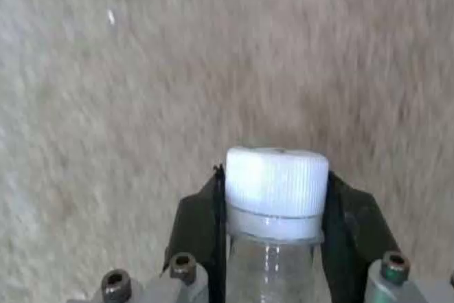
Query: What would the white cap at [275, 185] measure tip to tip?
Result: 34 mm
